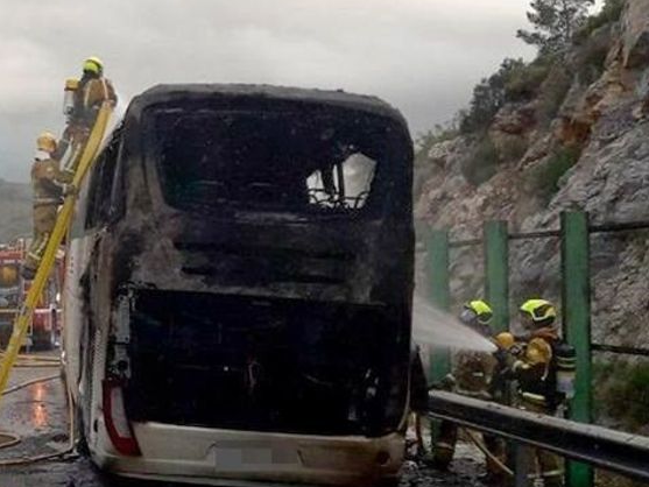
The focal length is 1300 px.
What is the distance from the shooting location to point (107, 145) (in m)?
11.2

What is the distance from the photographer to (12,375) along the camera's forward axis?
24620 millimetres

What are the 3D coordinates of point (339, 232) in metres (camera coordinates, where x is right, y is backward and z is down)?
(0.11, -9.35, -0.08)

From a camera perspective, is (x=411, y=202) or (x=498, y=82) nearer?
(x=411, y=202)

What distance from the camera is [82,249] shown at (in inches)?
496

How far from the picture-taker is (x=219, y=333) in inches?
361

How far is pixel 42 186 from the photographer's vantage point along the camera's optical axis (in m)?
16.0

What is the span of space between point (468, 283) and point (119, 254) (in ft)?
32.0

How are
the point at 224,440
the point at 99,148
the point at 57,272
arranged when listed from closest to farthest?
the point at 224,440 → the point at 99,148 → the point at 57,272

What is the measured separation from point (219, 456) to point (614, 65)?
23.4 metres

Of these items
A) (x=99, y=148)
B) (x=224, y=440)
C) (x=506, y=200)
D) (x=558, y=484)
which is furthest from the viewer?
(x=506, y=200)

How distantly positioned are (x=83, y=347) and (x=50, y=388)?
1084 centimetres

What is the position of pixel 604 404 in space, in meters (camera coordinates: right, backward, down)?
(3.69, -17.68, 2.14)

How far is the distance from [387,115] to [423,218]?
101 ft

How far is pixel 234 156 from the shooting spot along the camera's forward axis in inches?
377

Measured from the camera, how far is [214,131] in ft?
31.1

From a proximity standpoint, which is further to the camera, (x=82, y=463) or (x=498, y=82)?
(x=498, y=82)

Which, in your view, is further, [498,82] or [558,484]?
[498,82]

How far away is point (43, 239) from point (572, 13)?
3397 cm

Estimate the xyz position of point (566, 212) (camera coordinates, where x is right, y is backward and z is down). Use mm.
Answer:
(1894, -10436, -244)

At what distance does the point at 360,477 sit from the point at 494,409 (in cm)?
161

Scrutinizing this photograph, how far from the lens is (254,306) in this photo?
9203 millimetres

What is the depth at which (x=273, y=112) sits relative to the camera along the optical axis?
9487 millimetres
